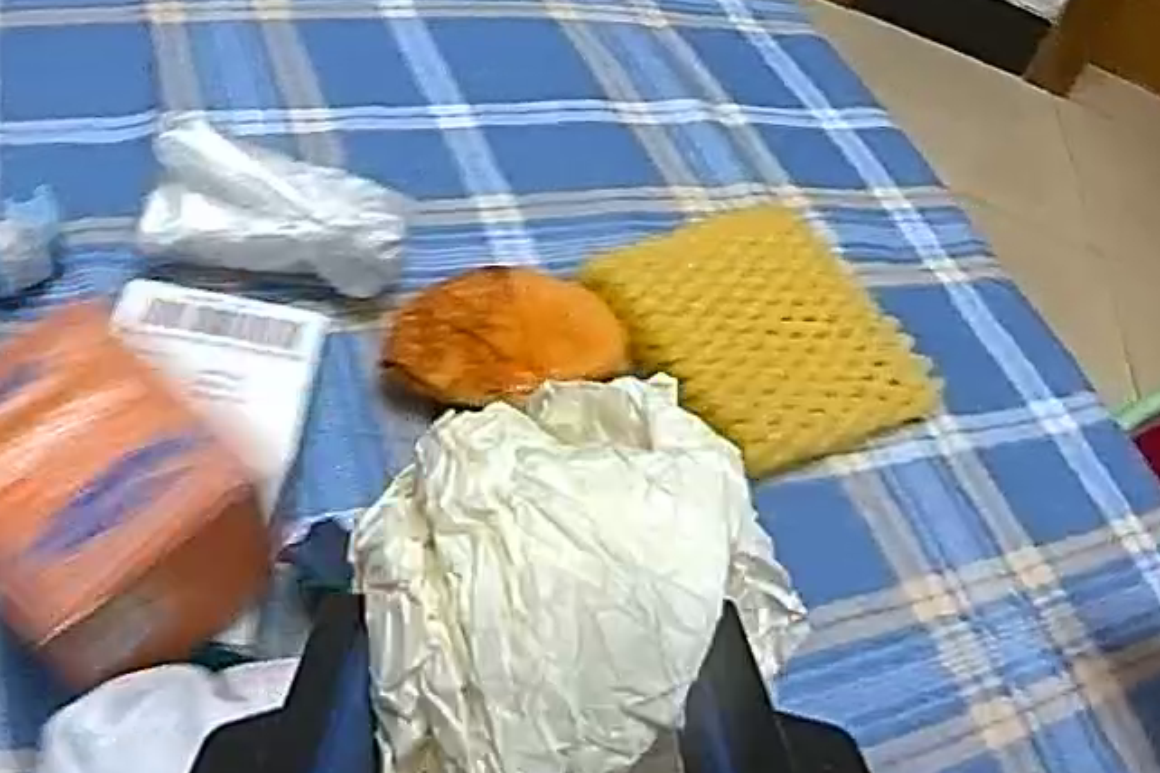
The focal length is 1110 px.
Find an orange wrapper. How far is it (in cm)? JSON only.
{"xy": [503, 333], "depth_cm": 26.3}
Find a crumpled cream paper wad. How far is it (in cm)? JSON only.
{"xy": [557, 595], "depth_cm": 10.5}
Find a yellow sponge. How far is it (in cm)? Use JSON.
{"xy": [756, 333], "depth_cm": 29.4}
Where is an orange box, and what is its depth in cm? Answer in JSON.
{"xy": [78, 486], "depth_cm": 15.8}
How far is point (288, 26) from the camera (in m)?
0.373
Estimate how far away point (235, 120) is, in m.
0.331
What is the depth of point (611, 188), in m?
0.349
